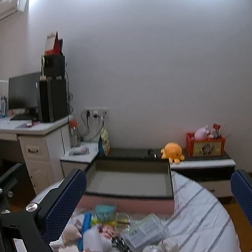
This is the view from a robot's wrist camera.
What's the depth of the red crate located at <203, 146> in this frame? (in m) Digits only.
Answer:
1.35
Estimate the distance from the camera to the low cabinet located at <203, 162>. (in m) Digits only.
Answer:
1.27
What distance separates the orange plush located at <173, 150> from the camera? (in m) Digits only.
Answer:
1.32
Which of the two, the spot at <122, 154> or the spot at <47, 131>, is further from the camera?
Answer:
spot at <122, 154>
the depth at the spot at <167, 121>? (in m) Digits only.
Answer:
1.56
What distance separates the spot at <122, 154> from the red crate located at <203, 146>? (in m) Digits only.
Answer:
0.72
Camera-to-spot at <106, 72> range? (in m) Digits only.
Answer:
1.55
